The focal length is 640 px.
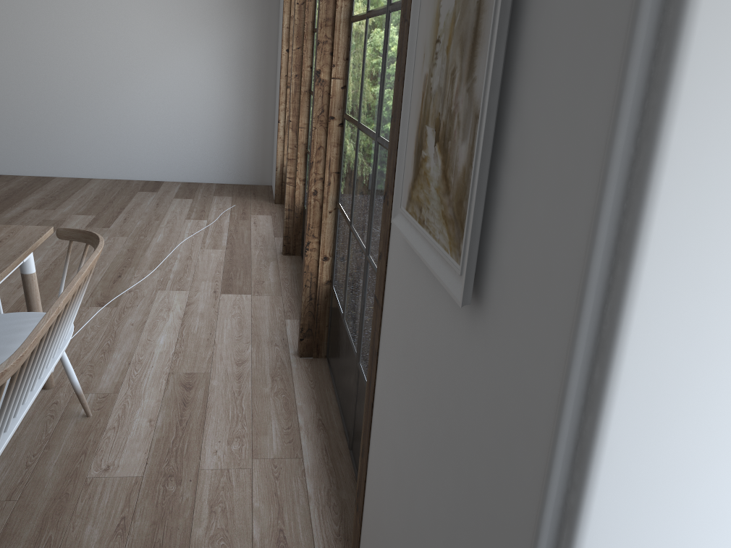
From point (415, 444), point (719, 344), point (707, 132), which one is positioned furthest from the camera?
point (415, 444)

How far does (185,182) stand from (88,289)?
11.6ft

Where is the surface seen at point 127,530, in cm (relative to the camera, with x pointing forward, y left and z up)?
(211, 78, -84)

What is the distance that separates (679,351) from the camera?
58 centimetres

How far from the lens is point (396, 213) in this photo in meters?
1.22

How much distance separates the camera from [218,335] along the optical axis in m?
3.56

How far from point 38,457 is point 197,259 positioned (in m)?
2.48

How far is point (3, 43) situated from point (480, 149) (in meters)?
7.41

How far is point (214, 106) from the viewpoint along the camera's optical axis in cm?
714

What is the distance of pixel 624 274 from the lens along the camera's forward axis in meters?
0.55

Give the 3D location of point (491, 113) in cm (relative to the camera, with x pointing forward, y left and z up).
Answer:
(77, -15, 19)

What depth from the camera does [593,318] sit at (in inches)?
22.8

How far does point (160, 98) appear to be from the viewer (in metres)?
7.01

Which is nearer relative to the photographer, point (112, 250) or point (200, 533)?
point (200, 533)

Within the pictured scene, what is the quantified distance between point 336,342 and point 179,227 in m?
2.95

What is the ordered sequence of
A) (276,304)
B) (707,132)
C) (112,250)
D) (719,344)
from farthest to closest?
(112,250) → (276,304) → (719,344) → (707,132)

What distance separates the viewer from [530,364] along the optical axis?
27.8 inches

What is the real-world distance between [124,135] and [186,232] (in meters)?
2.38

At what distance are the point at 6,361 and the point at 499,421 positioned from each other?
3.93 feet

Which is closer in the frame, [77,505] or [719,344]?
[719,344]

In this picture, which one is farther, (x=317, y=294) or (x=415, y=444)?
(x=317, y=294)

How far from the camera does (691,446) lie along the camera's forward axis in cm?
62

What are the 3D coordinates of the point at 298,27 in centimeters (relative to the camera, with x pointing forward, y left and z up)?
(449, 49, 177)
